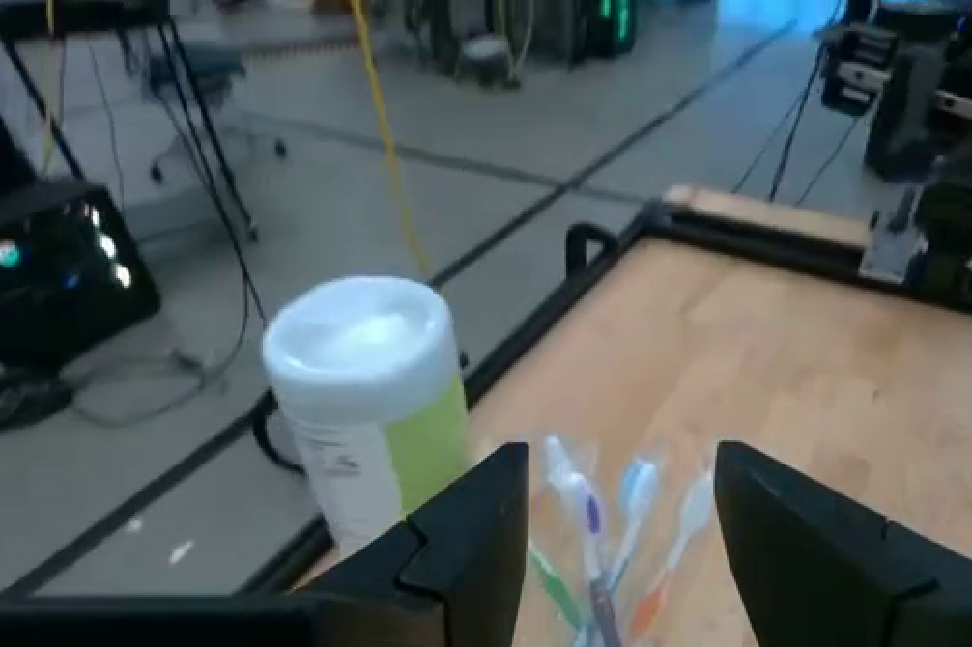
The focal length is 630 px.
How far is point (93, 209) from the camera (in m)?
2.06
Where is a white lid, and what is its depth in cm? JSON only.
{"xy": [360, 348], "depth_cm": 33.0}
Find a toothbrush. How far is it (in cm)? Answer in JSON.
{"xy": [696, 505], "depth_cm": 50.1}
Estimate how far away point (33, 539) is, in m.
1.55
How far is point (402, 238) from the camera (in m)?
2.67
